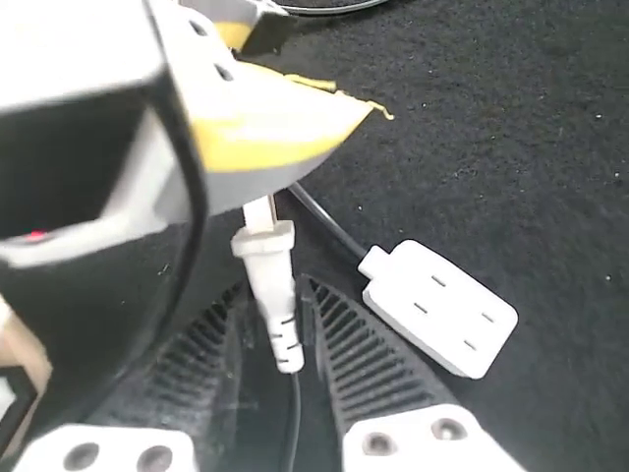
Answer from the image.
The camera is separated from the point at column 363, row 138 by 19.8cm.
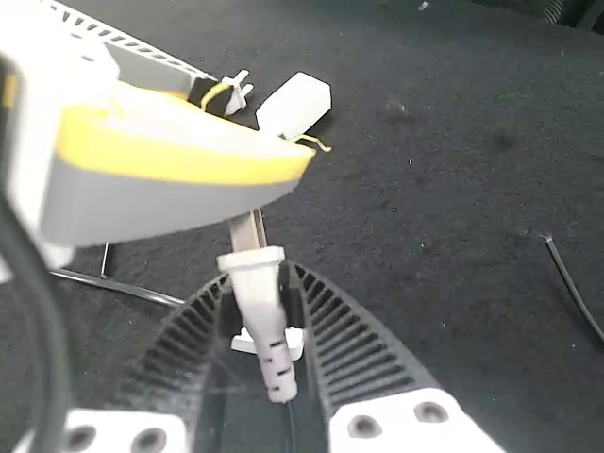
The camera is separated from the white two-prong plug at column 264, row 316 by 11.5cm.
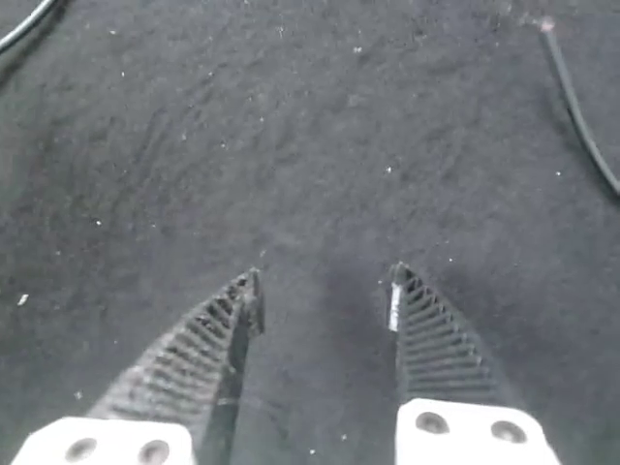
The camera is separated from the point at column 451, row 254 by 14.9cm.
